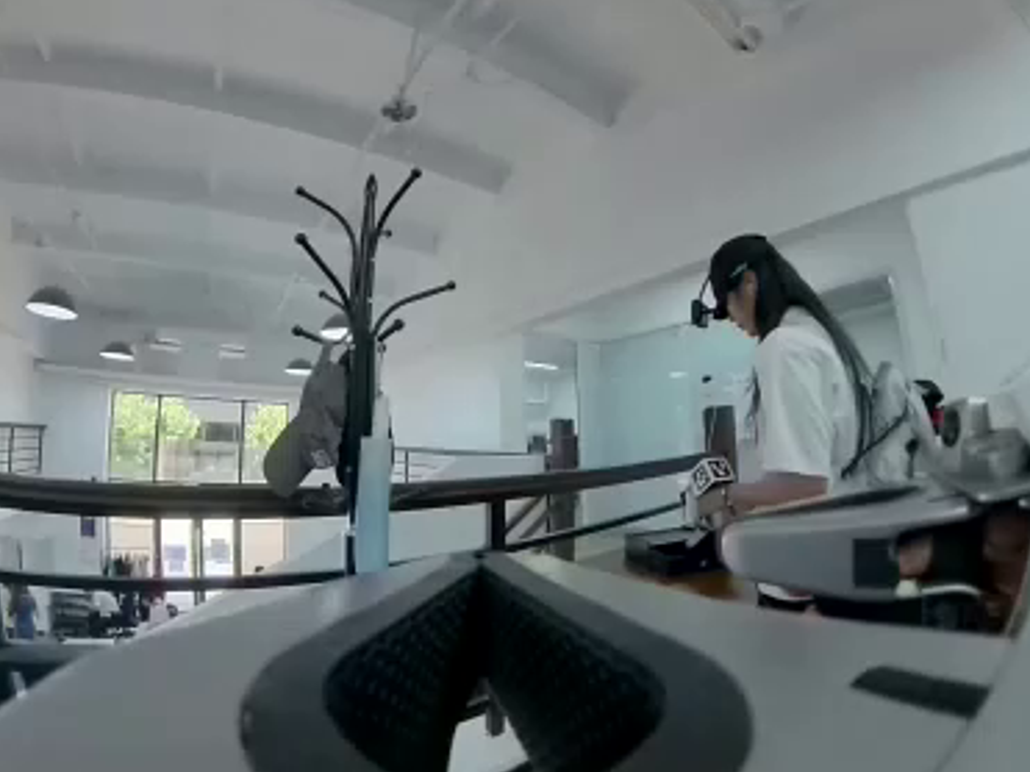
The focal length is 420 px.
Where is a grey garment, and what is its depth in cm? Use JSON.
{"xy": [306, 445], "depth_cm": 73.0}
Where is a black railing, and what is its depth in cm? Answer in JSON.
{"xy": [473, 490], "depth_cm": 125.8}
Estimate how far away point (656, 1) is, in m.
2.061
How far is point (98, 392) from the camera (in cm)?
504.5
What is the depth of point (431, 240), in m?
5.109
